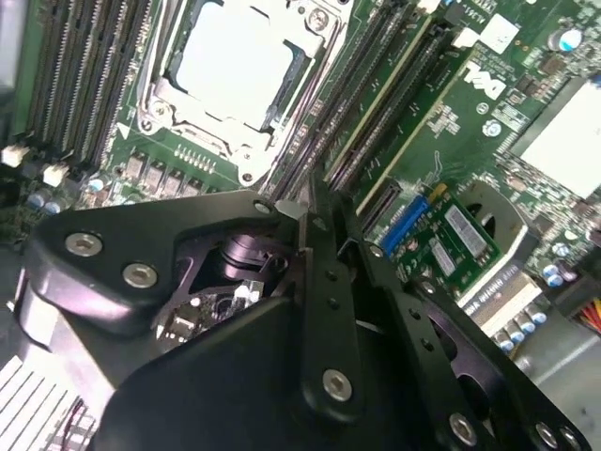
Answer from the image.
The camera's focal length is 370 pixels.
Input: distance camera pixel (167, 62)
I need it in mm. No need to be exact.
Output: 166 millimetres
Input: Quick one: depth of pixel (270, 128) (mm)? No need to be exact.
Output: 180 millimetres
Input: For this image, determine the depth of pixel (592, 309). I need it in mm. No need to be exact.
Output: 200 millimetres
Input: Tell me the distance from the viewpoint to pixel (58, 399). I need it in mm. No need to be exact.
Output: 325 millimetres
Input: Is pixel (83, 161) more remote from the camera than pixel (161, 296)? Yes or no?
Output: yes
Input: What's the depth to pixel (38, 134) (mm)? No need to be exact.
Output: 185 millimetres
Input: Estimate the distance that separates pixel (270, 128) and pixel (38, 134). I need it in mm. No need to be exact.
Output: 118 millimetres
